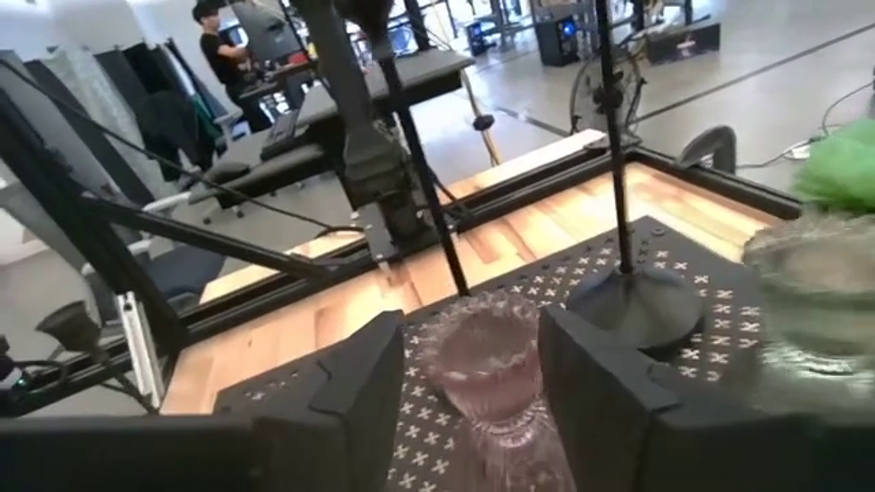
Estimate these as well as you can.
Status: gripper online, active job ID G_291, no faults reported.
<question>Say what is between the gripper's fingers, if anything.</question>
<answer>A clear, pinkish ribbed glass or plastic cup is between the gripper's fingers.</answer>
<question>How far is the cup seen at (481, 368) displaced vertically from the end effector's aim, in the end effector frame (cm)? Round it. Write numbers in words.</question>
<answer>Down: two centimetres.</answer>
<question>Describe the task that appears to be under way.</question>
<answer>The gripper seems to be picking up or placing a clear ribbed dish on a dark perforated mat.</answer>
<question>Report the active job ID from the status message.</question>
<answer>G_291</answer>
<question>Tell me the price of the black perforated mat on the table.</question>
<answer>I can't tell the mat's price from a photo.</answer>
